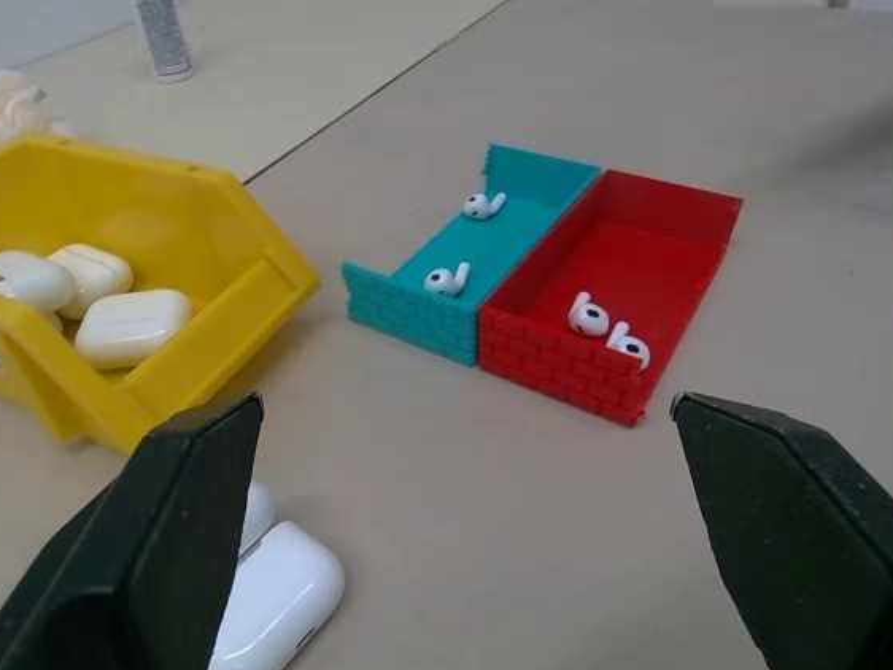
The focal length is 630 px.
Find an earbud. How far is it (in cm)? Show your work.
Pixel: (587, 316)
Edge pixels: (573, 304), (604, 334)
Size in pixels = sqrt((604 - 573)^2 + (334 - 304)^2) = 43 px
Physical size ≈ 1.9 cm
Depth = focal length * physical size / size in pixels = 630 * 1.9 / 43 = 27.8 cm
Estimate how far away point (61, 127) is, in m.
0.43
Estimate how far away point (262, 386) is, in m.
0.27
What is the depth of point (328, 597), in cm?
19.2
